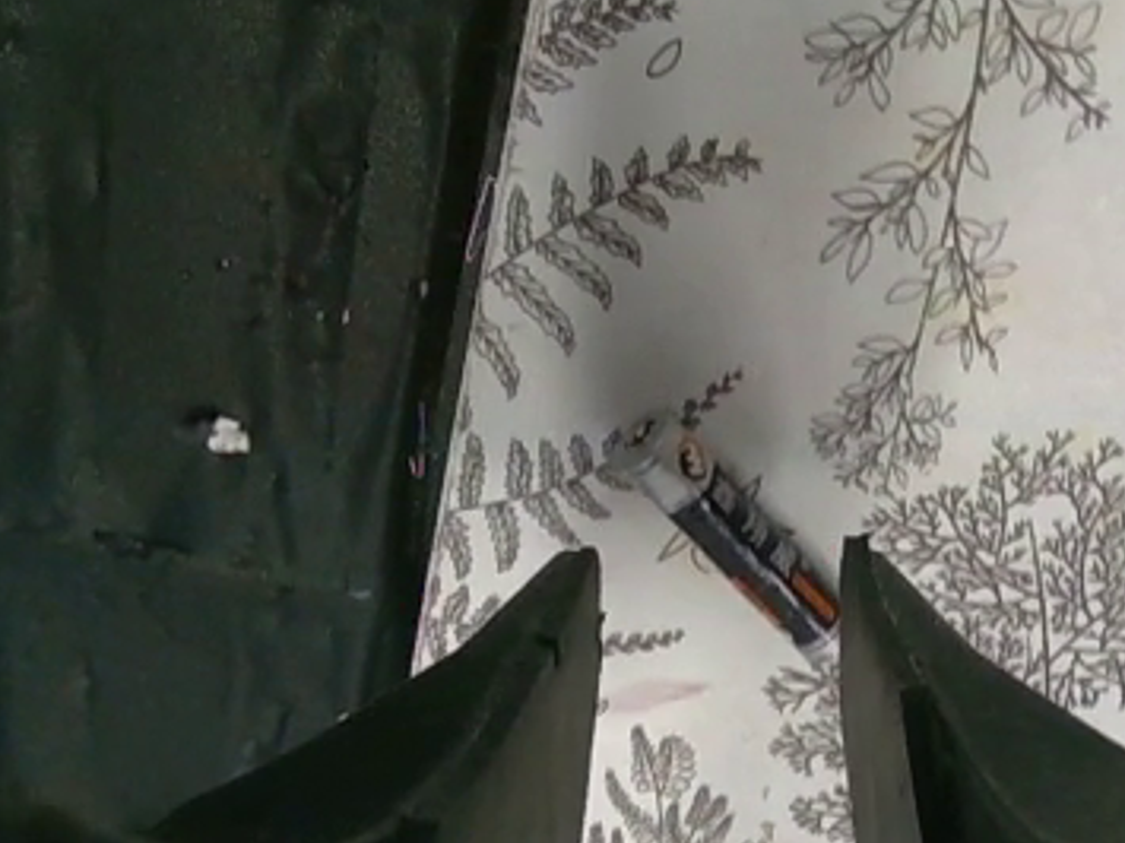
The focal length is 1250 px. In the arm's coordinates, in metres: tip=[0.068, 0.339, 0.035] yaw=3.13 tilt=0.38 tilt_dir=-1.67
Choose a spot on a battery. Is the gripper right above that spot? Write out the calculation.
Battery: pixel (660, 454)
Spot straight below the gripper: (715, 492)
Offset right in the picture: about -0.007 m
Offset up in the picture: about 0.005 m
Picture right, in the arm's axes = (cos(yaw), sin(yaw)) = (cos(3.13), sin(3.13)) = (-1.000, 0.012)
Picture up, in the arm's axes = (-sin(yaw), cos(yaw)) = (-0.012, -1.000)
Move = offset right * picture right + offset up * picture up = -0.007 * (-1.000, 0.012) + 0.005 * (-0.012, -1.000) = (0.007, -0.005) m
New position = tip + move = (0.068, 0.339) + (0.007, -0.005) = (0.075, 0.334) m
Distance to move = sqrt(0.007^2 + (-0.005)^2) = 0.009 m
Lined up (within 0.02 m)? 0.009 < 0.02, so yes
